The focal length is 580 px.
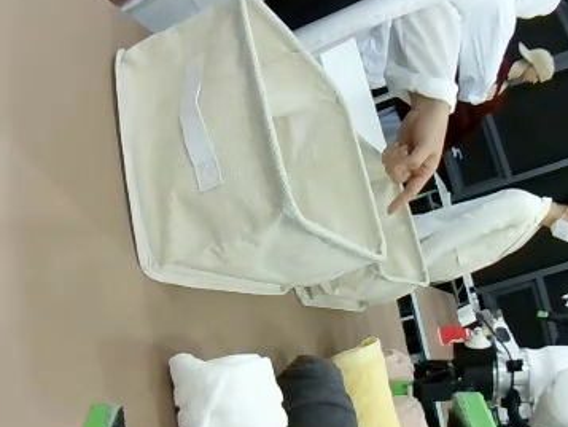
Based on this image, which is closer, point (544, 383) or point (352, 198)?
point (352, 198)

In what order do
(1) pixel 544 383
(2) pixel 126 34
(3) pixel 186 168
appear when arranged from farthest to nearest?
(1) pixel 544 383
(2) pixel 126 34
(3) pixel 186 168

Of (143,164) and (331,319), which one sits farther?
(331,319)

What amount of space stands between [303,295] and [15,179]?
44.6 cm

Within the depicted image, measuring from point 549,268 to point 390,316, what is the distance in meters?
3.136

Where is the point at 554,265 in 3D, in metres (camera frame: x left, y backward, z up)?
(-1.917, -3.768, -0.343)

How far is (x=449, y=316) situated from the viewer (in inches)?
99.54

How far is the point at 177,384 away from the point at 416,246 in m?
0.631

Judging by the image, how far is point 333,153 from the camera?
0.698 meters

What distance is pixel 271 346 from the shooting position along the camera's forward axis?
605 mm

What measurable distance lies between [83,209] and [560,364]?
0.711 meters

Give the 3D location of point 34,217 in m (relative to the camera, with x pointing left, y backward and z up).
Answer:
(0.162, -0.351, -0.001)

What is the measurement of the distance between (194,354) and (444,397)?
0.515m

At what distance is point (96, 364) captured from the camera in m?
0.361

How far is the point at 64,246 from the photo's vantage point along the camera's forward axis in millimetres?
371

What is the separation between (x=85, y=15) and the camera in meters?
0.473

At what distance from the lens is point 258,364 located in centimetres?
42.3

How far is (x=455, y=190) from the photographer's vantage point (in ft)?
13.183

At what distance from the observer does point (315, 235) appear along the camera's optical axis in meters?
0.448

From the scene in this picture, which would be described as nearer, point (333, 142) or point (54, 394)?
point (54, 394)

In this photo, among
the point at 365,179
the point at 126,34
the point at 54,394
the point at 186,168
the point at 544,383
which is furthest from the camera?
the point at 544,383

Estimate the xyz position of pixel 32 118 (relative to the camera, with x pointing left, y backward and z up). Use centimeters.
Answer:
(17.6, -37.6, 6.9)

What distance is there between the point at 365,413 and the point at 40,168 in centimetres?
50.1
